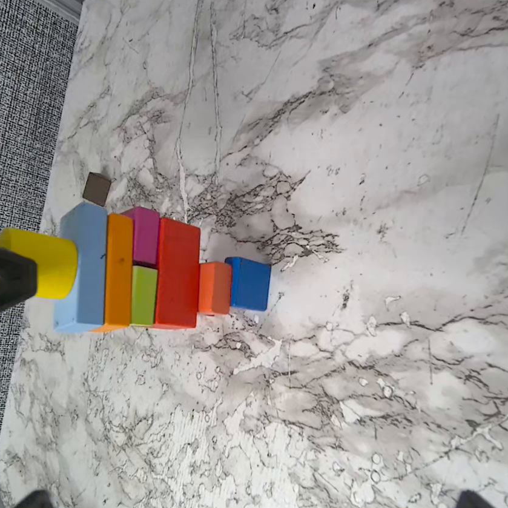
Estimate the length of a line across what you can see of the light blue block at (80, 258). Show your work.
Actual size ≈ 6.3 cm
Edges: (78, 332), (82, 202)
Size in pixels = √((82 - 78)² + (332 - 202)²) = 130 px
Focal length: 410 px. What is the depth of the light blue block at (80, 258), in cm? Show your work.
Distance from the camera = focal length · actual size / size in pixels = 410 · 6.3 / 130 = 19.9 cm
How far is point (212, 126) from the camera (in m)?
0.345
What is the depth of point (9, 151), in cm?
65.0
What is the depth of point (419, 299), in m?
0.202
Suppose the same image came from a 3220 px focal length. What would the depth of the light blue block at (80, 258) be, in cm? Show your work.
Distance from the camera = focal length · actual size / size in pixels = 3220 · 6.3 / 130 = 156.0 cm
